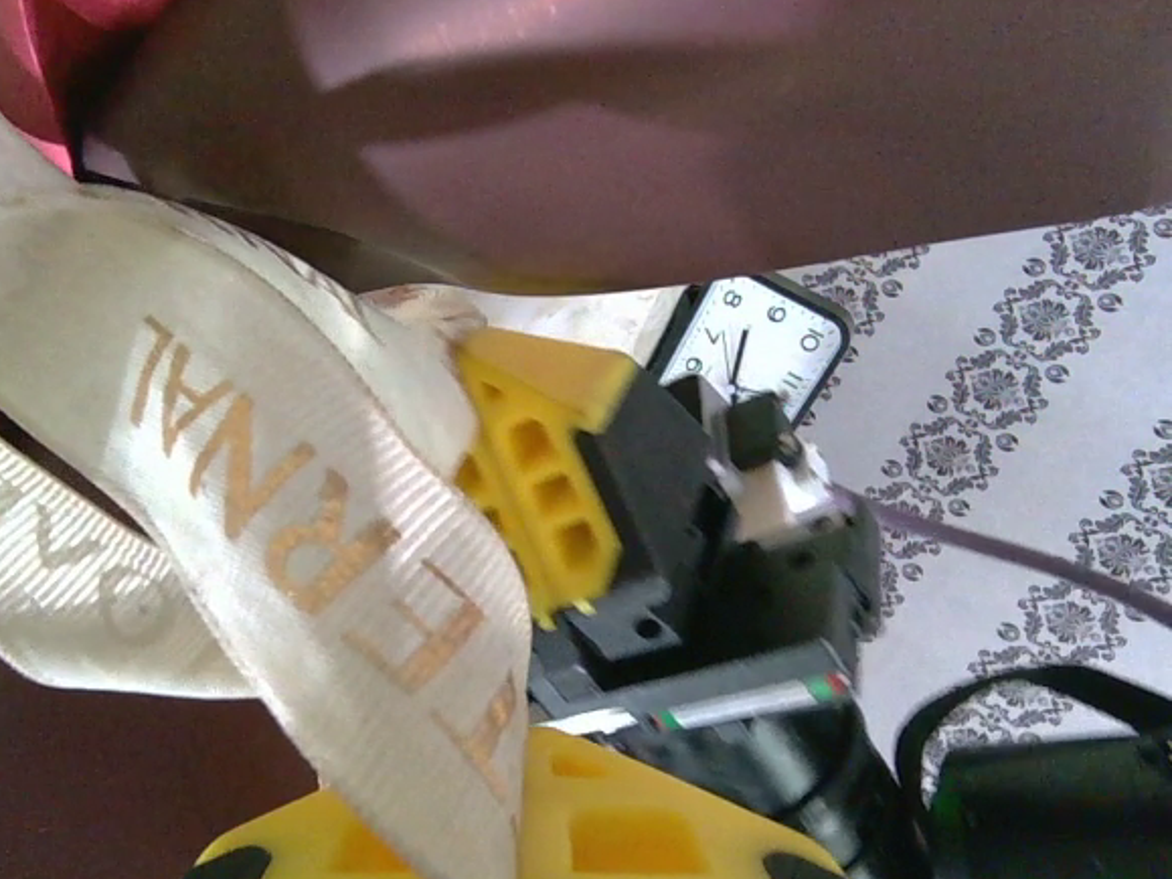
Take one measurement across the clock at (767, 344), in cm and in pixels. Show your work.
True size ≈ 10.4 cm
Opposite edges: (675, 314), (835, 366)
Apparent size = √((835 − 675)² + (366 − 314)²) = 168 px
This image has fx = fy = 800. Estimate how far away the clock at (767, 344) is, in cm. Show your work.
Distance = focal length × true size / apparent size = 800 × 10.4 / 168 = 49.5 cm
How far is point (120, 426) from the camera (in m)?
0.07
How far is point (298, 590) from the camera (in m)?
0.06
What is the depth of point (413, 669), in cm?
6.5
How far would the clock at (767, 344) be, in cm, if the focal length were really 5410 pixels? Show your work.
Distance = focal length × true size / apparent size = 5410 × 10.4 / 168 = 334.9 cm
